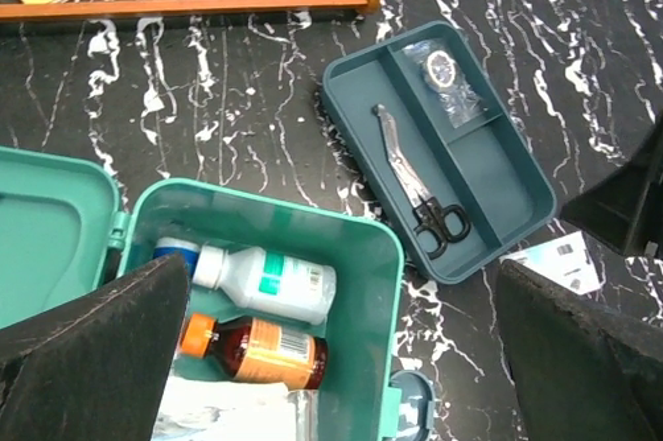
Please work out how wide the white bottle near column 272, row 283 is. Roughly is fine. 4 cm
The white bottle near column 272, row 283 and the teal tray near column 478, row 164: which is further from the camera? The teal tray
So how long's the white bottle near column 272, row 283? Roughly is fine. 10 cm
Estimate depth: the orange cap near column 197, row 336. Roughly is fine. 35 cm
